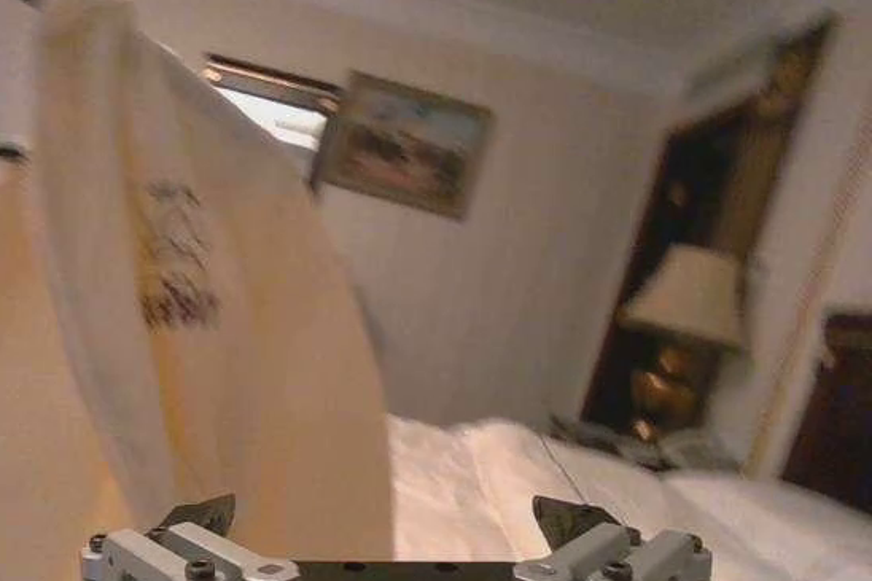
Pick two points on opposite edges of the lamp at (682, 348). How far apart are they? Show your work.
Physical span ≈ 68.7 cm
Edges: (677, 244), (686, 423)
Span in the image = √((686 − 677)² + (423 − 244)²) = 179 px
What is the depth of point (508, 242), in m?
3.58
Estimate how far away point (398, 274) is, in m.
3.62
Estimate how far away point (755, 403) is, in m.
2.16
